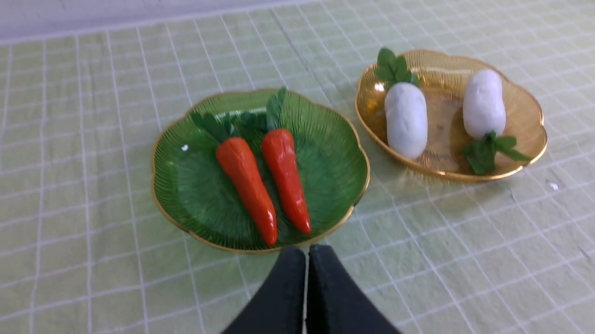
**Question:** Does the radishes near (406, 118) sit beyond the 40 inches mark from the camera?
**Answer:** no

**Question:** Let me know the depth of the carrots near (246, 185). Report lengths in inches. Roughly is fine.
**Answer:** around 18 inches

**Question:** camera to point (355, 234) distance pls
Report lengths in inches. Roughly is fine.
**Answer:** around 18 inches

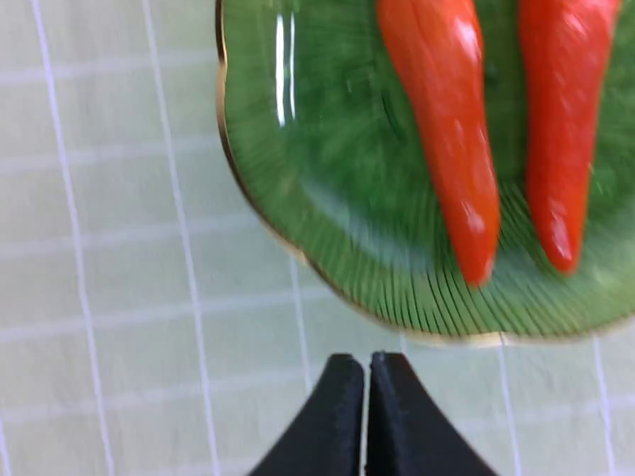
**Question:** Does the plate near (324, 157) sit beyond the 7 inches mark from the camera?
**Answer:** yes

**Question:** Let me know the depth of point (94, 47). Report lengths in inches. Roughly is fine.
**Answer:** around 12 inches

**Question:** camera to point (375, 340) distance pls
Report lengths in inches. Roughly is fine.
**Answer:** around 12 inches

